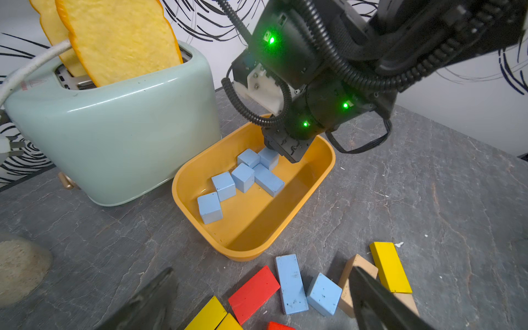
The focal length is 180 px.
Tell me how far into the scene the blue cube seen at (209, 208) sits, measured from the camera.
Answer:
26.7 centimetres.
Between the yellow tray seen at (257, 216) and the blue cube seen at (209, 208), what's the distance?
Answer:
7.7 centimetres.
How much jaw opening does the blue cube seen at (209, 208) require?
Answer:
3.0 centimetres.
